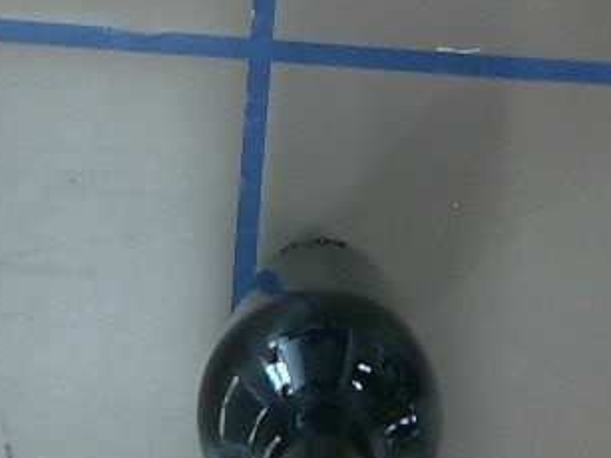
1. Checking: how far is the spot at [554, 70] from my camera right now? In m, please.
0.405 m
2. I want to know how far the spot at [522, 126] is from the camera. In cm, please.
41.0 cm
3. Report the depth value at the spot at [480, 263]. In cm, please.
42.3 cm
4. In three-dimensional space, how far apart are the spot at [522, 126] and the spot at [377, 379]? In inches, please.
6.9 in
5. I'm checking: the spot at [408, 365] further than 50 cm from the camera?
no
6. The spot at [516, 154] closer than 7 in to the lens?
no
